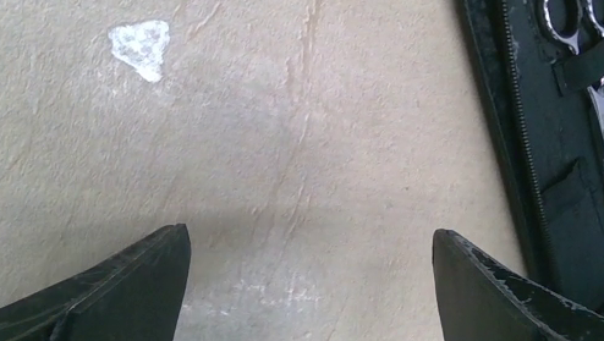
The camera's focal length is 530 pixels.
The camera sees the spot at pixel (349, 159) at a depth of 19 centimetres.
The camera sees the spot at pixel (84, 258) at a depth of 15 centimetres.
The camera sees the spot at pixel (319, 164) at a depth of 18 centimetres.
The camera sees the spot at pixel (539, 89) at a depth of 21 centimetres.
